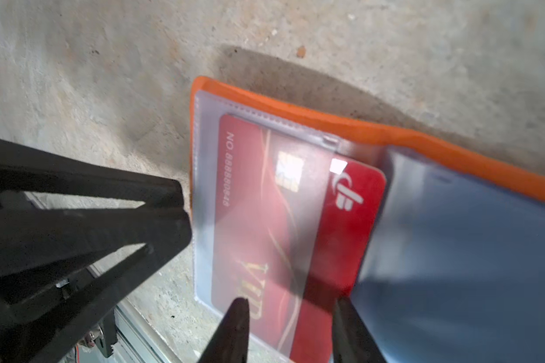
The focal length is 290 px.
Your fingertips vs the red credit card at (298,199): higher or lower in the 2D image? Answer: lower
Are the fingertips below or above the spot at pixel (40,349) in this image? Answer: above
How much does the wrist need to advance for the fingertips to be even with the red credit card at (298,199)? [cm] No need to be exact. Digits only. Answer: 2
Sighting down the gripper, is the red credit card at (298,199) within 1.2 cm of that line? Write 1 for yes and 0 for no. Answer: 0
